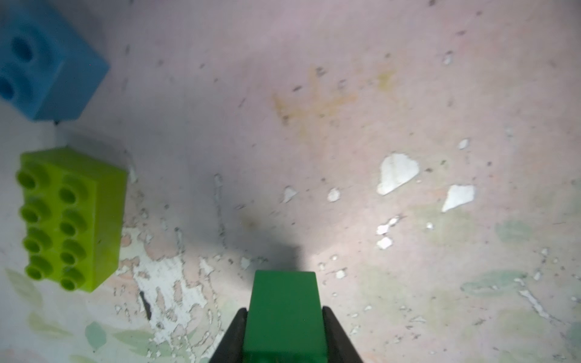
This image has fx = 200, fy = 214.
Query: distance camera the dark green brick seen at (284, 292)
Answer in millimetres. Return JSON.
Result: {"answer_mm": 91}
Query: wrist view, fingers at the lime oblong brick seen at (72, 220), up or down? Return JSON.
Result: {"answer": "up"}
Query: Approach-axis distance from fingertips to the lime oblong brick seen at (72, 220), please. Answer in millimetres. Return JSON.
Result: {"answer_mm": 14}
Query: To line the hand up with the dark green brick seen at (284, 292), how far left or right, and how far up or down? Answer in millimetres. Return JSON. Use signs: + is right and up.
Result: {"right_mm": 0, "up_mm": 10}
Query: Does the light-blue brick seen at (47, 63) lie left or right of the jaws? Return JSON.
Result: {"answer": "left"}
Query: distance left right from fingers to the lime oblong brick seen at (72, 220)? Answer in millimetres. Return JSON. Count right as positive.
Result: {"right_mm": -95}
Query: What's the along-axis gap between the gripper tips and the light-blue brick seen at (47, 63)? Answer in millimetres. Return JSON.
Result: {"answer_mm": 22}
